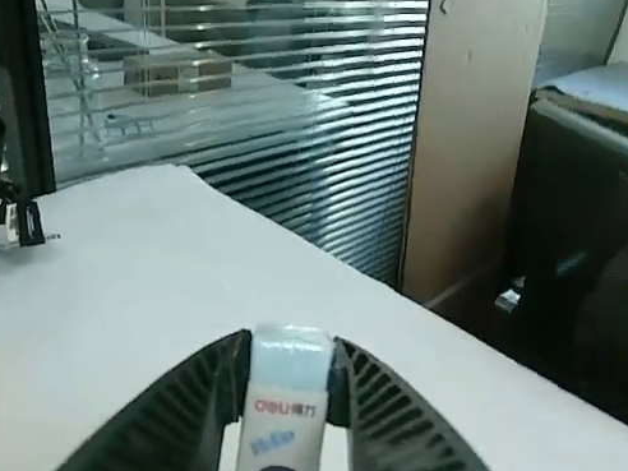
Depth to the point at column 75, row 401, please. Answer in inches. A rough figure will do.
About 16 in
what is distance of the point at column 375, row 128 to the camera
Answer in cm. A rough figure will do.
About 108 cm
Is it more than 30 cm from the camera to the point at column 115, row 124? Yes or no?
Yes
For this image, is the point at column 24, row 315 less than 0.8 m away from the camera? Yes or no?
Yes
